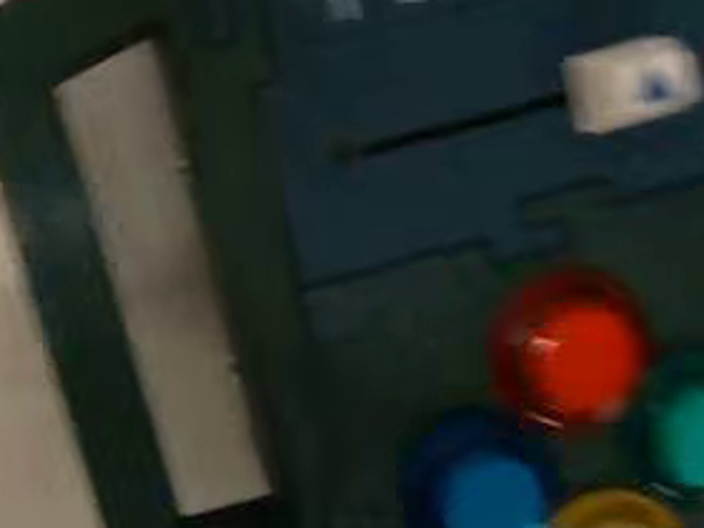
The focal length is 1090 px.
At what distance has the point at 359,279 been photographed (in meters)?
0.207

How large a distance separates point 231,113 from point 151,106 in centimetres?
8.3

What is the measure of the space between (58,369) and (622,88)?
0.114 metres

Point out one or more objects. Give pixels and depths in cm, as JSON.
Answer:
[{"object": "round buttons", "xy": [489, 501], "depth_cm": 21.0}]

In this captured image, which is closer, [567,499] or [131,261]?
[567,499]

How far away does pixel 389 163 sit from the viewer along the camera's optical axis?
206mm

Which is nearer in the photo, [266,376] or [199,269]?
[266,376]

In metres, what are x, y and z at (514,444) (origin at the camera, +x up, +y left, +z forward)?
(-0.036, -0.032, 0.213)

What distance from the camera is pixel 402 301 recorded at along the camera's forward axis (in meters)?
0.210

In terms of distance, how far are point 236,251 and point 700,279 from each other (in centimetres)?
9.4

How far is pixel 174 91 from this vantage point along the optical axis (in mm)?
201

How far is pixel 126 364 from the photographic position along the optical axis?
0.654 feet

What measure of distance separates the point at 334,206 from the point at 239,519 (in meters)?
0.064

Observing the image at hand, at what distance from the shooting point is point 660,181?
219mm

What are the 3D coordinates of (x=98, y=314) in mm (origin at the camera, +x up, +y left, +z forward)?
(-9, 46, 197)

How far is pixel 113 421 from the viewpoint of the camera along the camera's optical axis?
7.89 inches

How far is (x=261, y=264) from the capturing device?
20.3 centimetres
